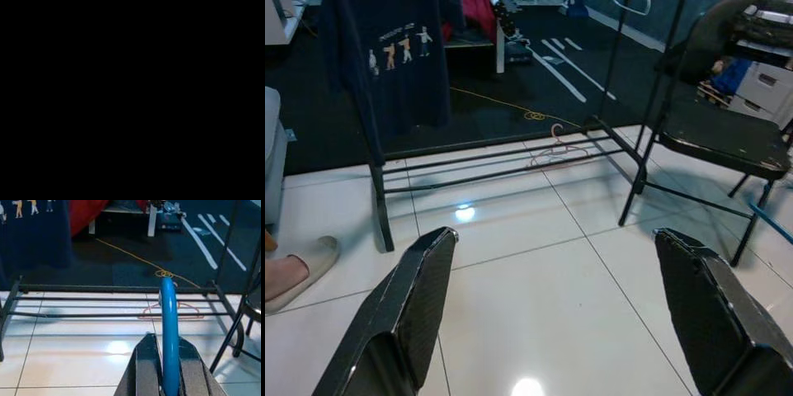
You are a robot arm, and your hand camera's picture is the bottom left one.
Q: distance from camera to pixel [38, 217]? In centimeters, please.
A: About 92.7 cm from the camera.
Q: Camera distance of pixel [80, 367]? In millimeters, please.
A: Somewhere near 1084 mm.
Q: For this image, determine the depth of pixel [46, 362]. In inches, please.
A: Close to 42.8 in.
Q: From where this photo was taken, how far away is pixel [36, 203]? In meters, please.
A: It's roughly 0.901 m from the lens.
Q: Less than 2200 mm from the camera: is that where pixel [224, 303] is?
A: Yes.
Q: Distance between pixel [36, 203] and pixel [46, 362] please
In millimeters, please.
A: approx 557 mm
